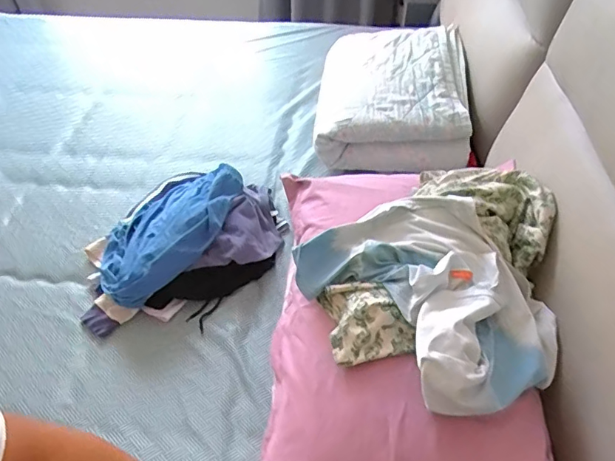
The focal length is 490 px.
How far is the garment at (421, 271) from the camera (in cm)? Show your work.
Opposite edges: (364, 215), (502, 410)
Physical span ≈ 37.5 cm
Apparent span = sqrt((502 - 364)^2 + (410 - 215)^2) = 239 px
Depth = focal length * physical span / apparent span = 490 * 37.5 / 239 = 76.9 cm
